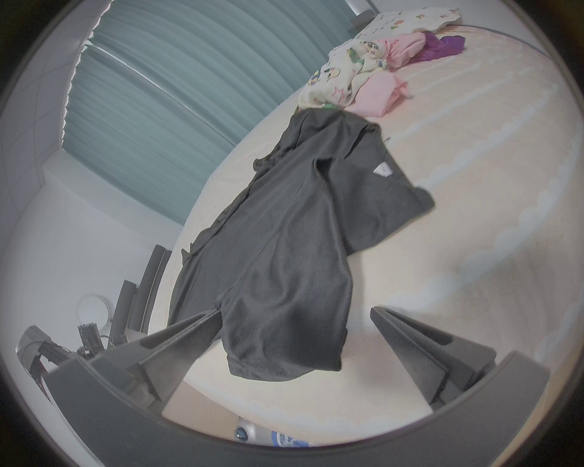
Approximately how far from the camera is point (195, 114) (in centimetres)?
113.1

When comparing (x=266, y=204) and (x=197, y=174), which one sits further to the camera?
(x=197, y=174)

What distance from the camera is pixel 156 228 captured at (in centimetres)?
190.5

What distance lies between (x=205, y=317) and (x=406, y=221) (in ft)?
0.476

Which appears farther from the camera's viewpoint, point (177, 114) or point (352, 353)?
point (177, 114)

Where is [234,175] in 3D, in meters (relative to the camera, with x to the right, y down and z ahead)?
(-0.217, -0.220, 0.553)

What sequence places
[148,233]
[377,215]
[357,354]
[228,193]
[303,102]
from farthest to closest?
1. [148,233]
2. [228,193]
3. [303,102]
4. [377,215]
5. [357,354]

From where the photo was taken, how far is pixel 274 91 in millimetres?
1092

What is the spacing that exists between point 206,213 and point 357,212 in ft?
1.926

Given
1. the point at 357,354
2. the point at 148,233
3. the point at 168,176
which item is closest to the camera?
the point at 357,354

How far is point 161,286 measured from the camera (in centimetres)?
66.6

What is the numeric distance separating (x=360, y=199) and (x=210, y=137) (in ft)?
5.821

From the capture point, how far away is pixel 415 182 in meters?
0.110

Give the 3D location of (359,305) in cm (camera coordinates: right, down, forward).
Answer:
(4.8, 5.1, 10.0)

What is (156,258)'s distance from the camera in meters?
1.766

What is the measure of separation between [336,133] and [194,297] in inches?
15.81

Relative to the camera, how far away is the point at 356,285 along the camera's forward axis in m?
0.109

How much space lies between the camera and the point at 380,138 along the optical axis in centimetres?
15.5

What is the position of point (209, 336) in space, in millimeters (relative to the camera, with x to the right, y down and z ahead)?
(-46, 57, 72)

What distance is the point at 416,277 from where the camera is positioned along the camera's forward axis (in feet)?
0.273

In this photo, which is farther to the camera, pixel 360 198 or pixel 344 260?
pixel 360 198

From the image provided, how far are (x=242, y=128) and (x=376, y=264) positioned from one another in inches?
67.00

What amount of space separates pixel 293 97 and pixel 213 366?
1.156m
